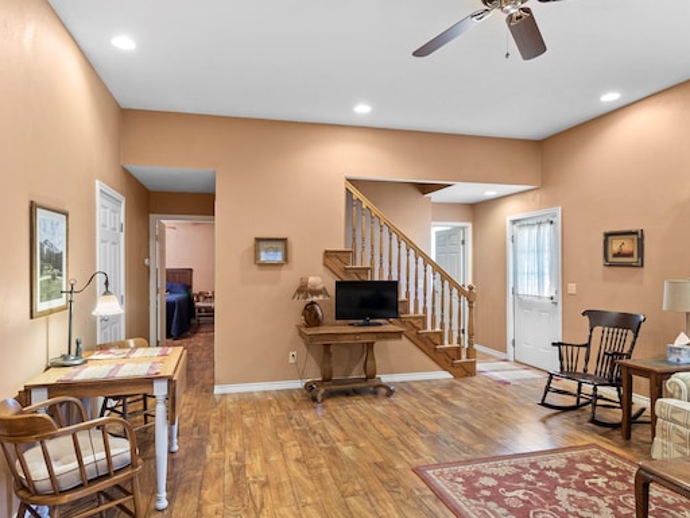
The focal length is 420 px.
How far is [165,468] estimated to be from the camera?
2.37m

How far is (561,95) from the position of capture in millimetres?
4159

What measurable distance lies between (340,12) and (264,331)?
10.3ft

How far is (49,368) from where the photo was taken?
8.34 feet

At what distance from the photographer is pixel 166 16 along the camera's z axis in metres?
2.84

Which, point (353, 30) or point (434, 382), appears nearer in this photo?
point (353, 30)

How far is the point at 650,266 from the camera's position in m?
4.16

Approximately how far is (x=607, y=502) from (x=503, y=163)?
408 cm

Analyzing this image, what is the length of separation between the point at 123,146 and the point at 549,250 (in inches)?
203

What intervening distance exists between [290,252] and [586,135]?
363 cm

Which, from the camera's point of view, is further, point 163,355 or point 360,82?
point 360,82

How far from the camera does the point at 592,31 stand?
3.03 metres

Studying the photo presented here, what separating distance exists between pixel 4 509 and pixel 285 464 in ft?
5.04

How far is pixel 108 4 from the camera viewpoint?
270 centimetres

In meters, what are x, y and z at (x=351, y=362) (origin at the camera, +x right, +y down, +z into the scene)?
(0.07, 1.19, 4.88)

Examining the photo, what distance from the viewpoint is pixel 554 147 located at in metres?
5.39

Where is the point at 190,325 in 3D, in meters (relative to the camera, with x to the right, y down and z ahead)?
(-3.33, 1.44, 9.08)

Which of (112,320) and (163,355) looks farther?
(112,320)

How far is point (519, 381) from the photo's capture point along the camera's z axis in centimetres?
509

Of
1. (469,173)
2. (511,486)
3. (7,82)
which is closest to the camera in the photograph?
(7,82)

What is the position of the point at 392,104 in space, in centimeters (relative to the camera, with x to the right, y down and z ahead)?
(49, -158, 437)

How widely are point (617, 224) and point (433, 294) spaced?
2070 mm

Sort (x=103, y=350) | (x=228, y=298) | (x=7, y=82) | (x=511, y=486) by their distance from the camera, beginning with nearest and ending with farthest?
(x=7, y=82) → (x=511, y=486) → (x=103, y=350) → (x=228, y=298)
